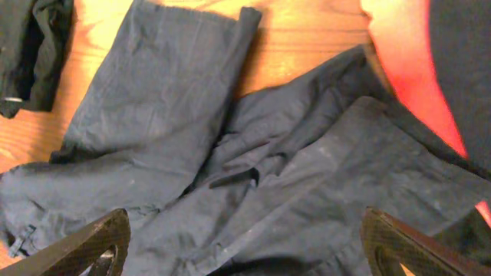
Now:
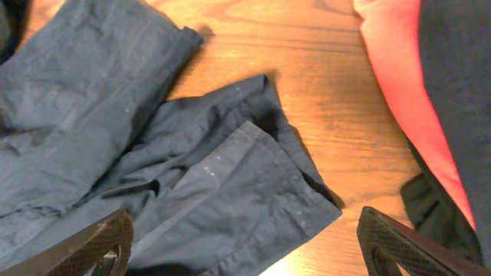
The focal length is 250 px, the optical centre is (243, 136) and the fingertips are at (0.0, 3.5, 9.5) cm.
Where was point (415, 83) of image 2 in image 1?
[427, 79]
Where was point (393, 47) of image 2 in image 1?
[401, 44]
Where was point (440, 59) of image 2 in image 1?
[453, 53]
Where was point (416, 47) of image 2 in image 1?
[426, 42]
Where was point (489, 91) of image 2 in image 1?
out of view
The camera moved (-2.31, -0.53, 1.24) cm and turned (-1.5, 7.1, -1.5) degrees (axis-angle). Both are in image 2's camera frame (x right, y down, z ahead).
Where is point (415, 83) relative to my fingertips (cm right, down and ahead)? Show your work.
Same point in image 1: (427, 79)
Lens distortion: small
Without the rotation = (427, 79) rotated by (1.5, -7.1, 1.5) degrees = (385, 81)
Parallax in x = 385 - 415 = -30 px
Pixels from centre = 385 - 243 = 142 px
Depth = (focal length * move right - pixels from centre * move ahead) / parallax = (250 * (-2.31) - 142 * 1.24) / (-30) = (-577.5 - 176.08) / (-30) = -753.58 / (-30) = 25.1 cm
Right of the camera ~ 17.5 cm
Down from the camera ~ -5.4 cm
From the fingertips = (right, down, depth) - fingertips = (17.5, -5.4, 25.1) - (0.0, 3.5, 9.5) = (17.5, -8.9, 15.6) cm
Between the fingers? no
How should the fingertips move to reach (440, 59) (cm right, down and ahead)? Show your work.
Same point in image 1: (453, 53)
Lens distortion: small
Without the rotation = (453, 53) rotated by (1.5, -7.1, 1.5) degrees = (408, 58)
Parallax in x = 408 - 440 = -32 px
Pixels from centre = 408 - 243 = 165 px
Depth = (focal length * move right - pixels from centre * move ahead) / parallax = (250 * (-2.31) - 165 * 1.24) / (-32) = (-577.5 - 204.6) / (-32) = -782.1 / (-32) = 24.4 cm
Right of the camera ~ 19.5 cm
Down from the camera ~ -7.7 cm
From the fingertips = (right, down, depth) - fingertips = (19.5, -7.7, 24.4) - (0.0, 3.5, 9.5) = (19.5, -11.2, 14.9) cm
Between the fingers? no
